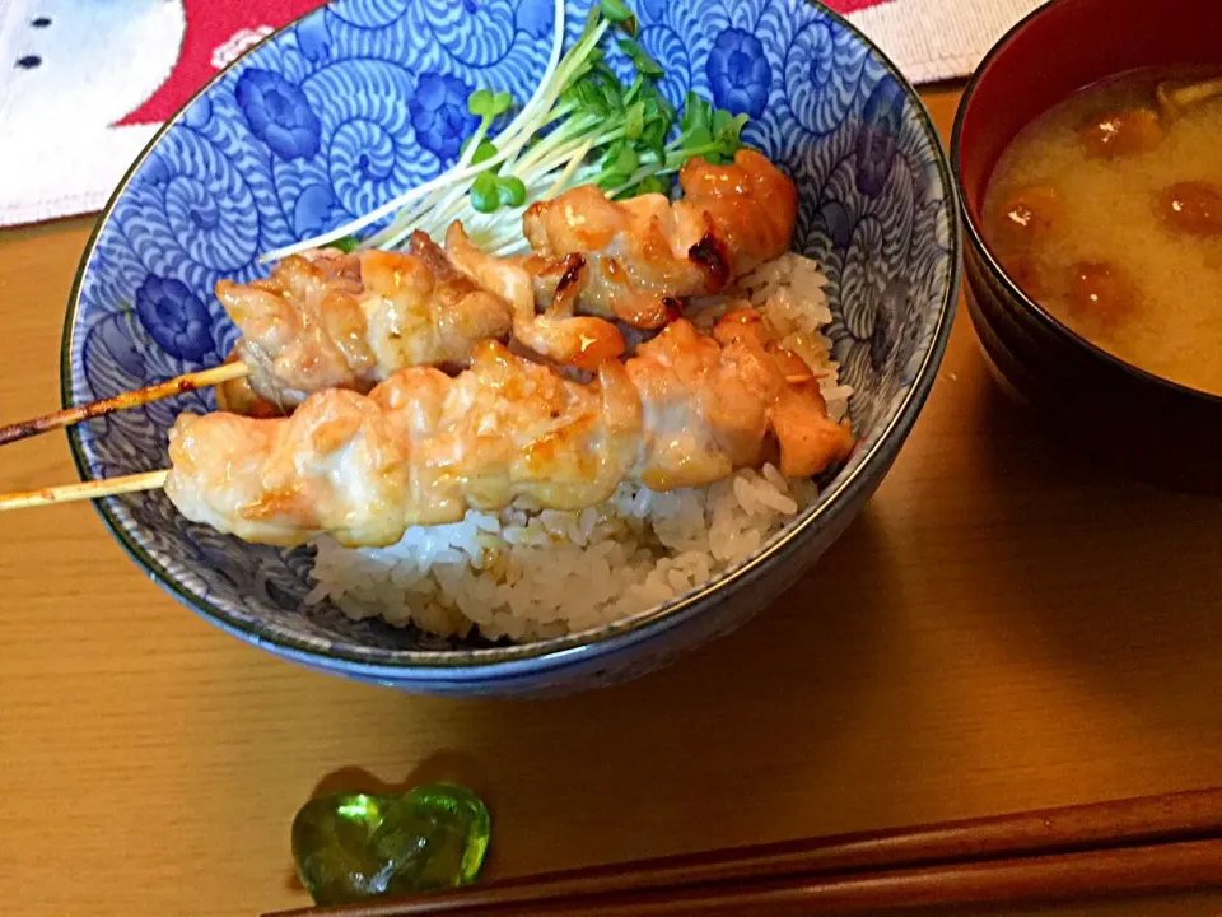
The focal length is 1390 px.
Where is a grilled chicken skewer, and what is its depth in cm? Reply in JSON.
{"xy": [505, 437], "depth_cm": 24.1}
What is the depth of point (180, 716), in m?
0.279
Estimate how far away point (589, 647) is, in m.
0.211
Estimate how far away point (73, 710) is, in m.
0.284
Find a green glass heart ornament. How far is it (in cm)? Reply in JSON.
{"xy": [390, 842], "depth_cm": 25.3}
